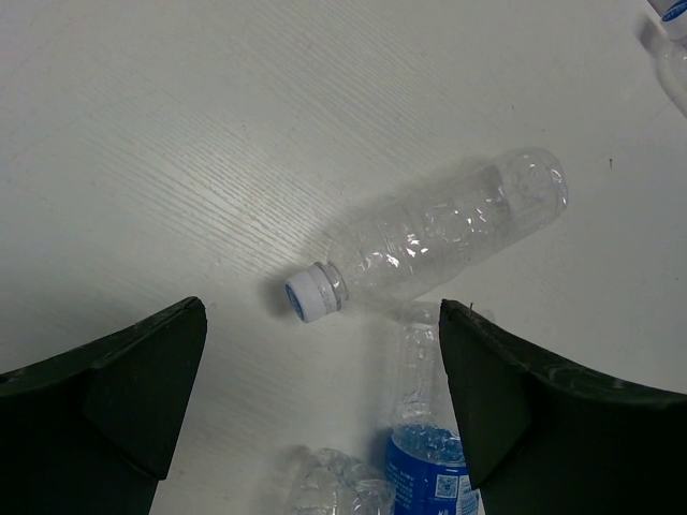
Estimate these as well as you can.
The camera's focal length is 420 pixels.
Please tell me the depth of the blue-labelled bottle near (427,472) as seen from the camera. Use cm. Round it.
26 cm
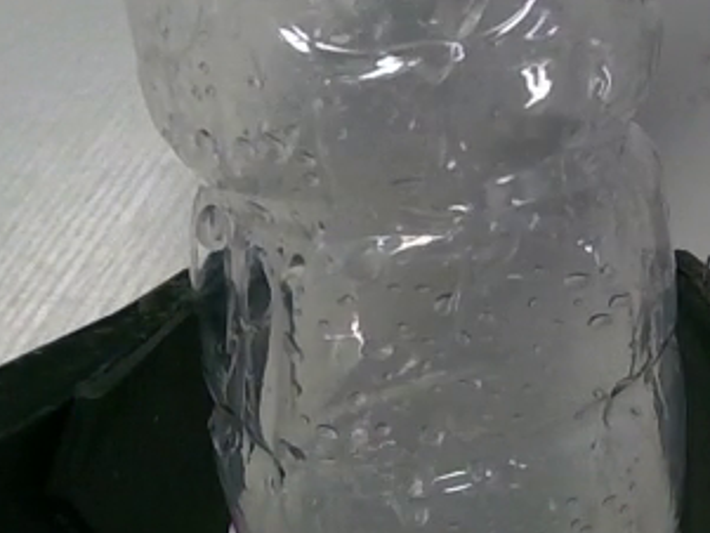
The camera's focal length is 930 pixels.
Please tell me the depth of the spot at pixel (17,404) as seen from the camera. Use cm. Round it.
9 cm
